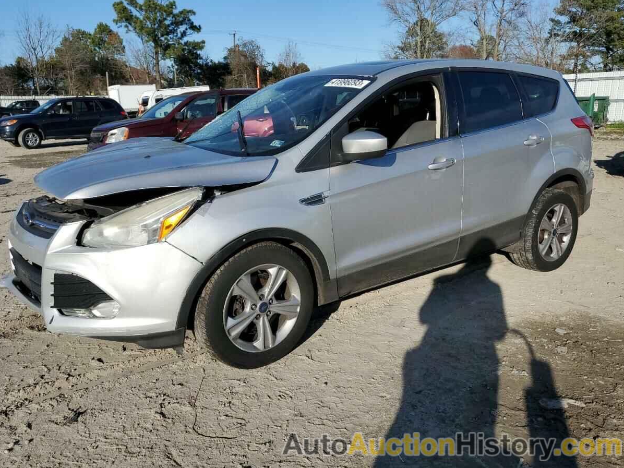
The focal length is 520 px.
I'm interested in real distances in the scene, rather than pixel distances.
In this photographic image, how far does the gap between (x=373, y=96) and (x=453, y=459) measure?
228 centimetres

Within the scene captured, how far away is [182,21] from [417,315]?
157 feet

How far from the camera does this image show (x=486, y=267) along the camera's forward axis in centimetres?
499

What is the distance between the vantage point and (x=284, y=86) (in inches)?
164

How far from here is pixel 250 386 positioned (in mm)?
3053

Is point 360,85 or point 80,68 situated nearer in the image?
point 360,85

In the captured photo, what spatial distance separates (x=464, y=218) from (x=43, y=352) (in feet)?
10.3

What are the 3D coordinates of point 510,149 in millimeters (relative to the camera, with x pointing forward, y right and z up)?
(4157, 1590, 680)

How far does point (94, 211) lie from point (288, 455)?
5.78 ft

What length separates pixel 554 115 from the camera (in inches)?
181

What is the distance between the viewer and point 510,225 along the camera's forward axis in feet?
14.2

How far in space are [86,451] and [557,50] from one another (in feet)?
123

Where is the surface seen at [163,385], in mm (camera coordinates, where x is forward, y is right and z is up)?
(3075, -888, -905)

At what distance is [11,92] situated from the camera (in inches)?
1859

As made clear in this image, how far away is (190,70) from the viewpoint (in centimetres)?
4761

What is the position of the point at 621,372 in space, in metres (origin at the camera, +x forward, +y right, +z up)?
(3.15, 1.87, -0.83)

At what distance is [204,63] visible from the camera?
4796cm

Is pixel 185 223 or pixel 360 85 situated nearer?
pixel 185 223

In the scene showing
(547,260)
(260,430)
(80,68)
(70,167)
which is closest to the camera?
(260,430)

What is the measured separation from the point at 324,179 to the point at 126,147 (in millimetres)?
1576

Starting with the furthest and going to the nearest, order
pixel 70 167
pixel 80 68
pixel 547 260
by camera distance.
pixel 80 68 → pixel 547 260 → pixel 70 167

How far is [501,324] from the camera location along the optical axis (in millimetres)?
3808

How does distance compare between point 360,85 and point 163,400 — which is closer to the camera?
point 163,400
